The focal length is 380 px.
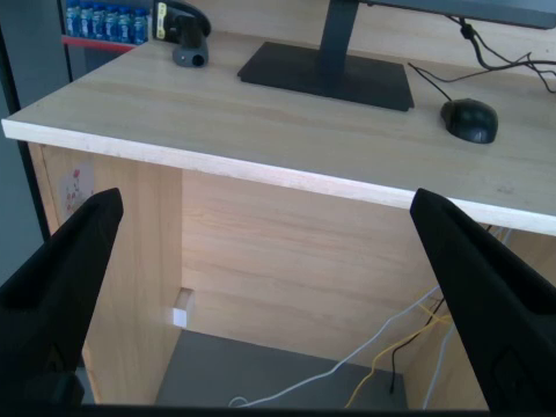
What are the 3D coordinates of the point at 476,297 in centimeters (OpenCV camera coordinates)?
(5.0, 2.3, 10.1)

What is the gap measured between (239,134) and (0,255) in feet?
5.075

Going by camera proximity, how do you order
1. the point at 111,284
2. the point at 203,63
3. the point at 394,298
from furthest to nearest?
the point at 394,298
the point at 111,284
the point at 203,63

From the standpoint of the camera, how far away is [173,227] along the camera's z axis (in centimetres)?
90.3

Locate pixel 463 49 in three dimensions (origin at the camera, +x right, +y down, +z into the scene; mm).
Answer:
(348, -301, 759)

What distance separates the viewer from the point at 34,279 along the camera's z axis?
81 millimetres

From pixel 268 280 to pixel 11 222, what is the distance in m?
1.238

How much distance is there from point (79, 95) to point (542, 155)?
0.518 metres

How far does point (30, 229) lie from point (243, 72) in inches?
56.47

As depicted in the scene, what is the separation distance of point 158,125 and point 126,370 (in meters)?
0.610

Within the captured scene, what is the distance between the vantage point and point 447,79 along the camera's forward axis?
0.676 metres

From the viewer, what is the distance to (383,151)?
39.4cm

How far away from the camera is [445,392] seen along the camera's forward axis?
102.1 cm

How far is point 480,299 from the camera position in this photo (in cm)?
9.9

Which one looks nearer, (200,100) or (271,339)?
(200,100)

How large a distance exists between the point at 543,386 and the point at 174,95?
0.432m

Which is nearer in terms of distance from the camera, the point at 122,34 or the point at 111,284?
the point at 111,284

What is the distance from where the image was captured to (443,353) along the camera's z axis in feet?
3.433

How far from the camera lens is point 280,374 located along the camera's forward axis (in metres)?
1.157

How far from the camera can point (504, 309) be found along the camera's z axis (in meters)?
0.090

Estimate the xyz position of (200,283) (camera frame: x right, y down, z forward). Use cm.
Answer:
(-23.2, 22.5, 110.3)

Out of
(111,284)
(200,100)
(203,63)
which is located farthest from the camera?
(111,284)

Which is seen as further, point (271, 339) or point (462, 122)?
point (271, 339)
